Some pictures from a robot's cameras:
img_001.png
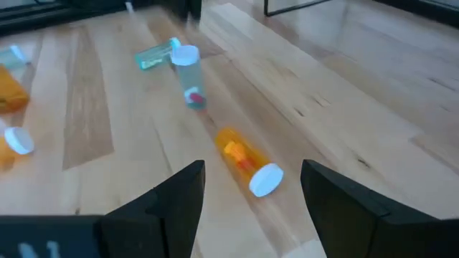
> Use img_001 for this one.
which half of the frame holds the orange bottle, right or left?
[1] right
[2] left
2
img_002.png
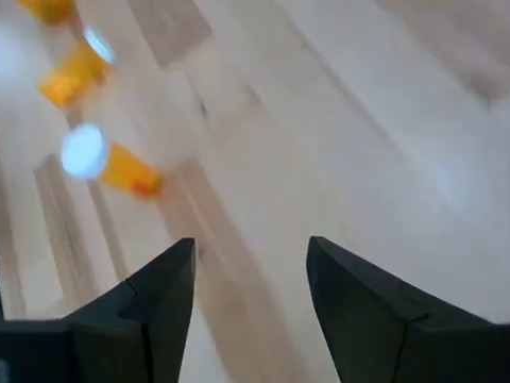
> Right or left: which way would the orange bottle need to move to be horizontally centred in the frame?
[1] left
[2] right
2
